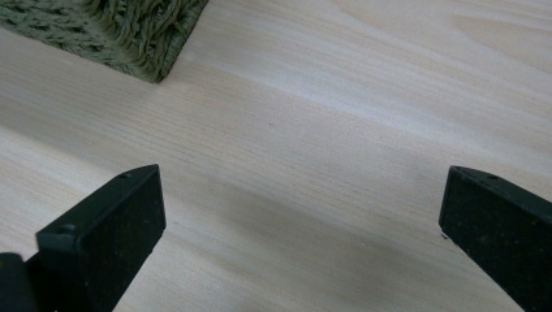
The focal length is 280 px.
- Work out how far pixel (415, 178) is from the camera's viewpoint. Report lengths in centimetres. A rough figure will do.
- 12 centimetres.
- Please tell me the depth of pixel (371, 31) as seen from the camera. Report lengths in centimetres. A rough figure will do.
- 14 centimetres.
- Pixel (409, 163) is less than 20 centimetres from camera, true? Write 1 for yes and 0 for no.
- 1
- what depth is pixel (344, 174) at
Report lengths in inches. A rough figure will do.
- 5 inches.
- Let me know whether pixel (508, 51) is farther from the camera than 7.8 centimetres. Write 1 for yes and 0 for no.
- 1
